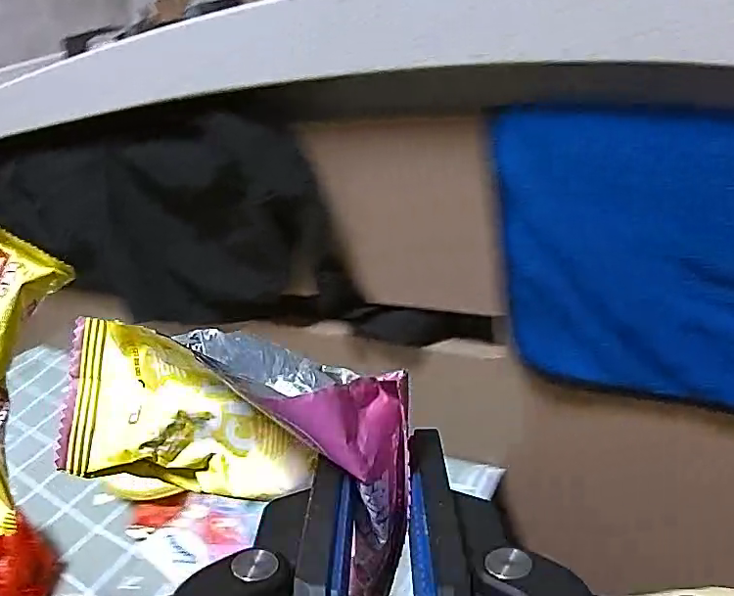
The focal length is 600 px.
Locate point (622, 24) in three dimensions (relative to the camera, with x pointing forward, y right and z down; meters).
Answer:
(0.245, 0.121, -0.129)

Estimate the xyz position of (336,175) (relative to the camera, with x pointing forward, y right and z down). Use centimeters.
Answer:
(38.9, -2.0, -8.0)

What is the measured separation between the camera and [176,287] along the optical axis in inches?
19.60

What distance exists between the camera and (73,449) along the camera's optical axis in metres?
0.15

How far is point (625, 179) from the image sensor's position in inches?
11.43

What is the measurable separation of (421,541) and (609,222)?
261mm

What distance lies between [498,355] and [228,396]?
0.908 feet

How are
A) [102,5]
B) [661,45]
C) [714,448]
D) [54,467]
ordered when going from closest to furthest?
[661,45]
[714,448]
[54,467]
[102,5]

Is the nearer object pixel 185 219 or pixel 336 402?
pixel 336 402

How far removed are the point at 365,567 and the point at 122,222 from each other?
17.51 inches

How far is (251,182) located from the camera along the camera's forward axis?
39.6 centimetres

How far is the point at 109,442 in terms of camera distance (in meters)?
0.15

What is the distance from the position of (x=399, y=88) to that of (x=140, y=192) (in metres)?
0.26

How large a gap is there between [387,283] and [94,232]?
29.4cm

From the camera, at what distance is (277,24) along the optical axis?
1.090 ft

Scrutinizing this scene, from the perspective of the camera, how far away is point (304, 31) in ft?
1.07

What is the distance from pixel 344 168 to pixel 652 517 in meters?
0.33

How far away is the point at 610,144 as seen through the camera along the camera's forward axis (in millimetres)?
287

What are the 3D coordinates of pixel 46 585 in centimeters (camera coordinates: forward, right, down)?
(35.5, -23.2, 20.8)

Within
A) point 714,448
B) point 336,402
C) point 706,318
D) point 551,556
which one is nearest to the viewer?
point 336,402

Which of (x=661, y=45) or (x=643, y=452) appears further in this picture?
(x=643, y=452)

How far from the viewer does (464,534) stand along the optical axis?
0.287 ft

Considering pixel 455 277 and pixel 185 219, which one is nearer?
pixel 455 277
